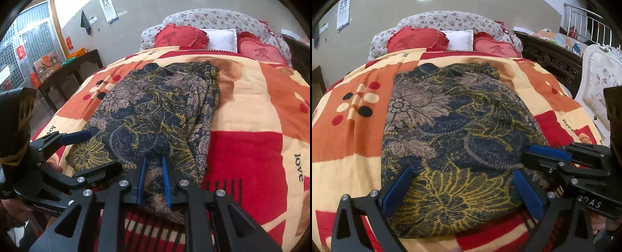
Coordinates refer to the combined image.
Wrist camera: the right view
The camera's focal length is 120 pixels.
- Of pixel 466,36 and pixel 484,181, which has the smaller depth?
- pixel 484,181
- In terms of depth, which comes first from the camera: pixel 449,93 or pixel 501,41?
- pixel 449,93
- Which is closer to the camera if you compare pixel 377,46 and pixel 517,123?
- pixel 517,123
